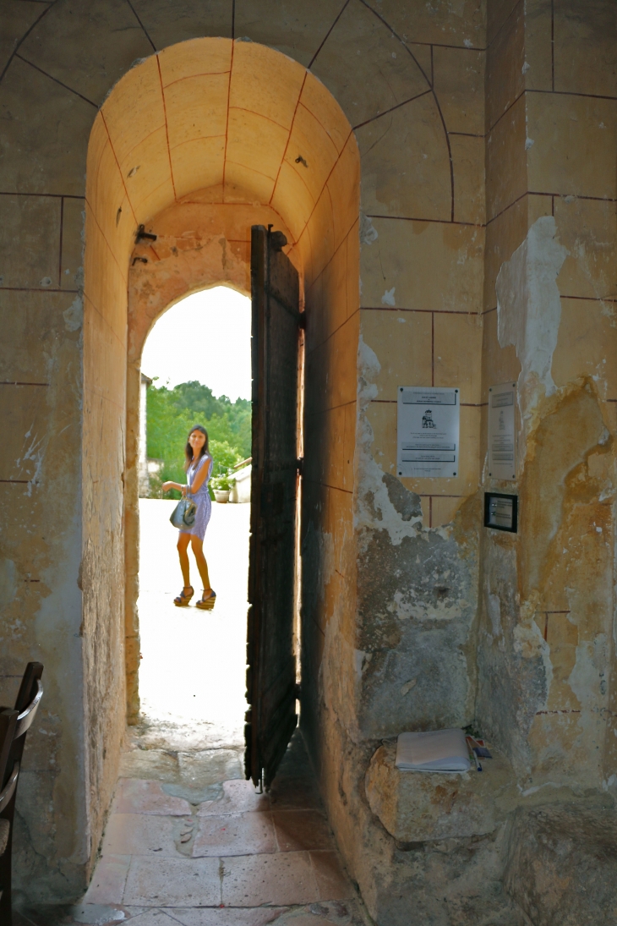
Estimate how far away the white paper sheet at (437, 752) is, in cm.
225.6
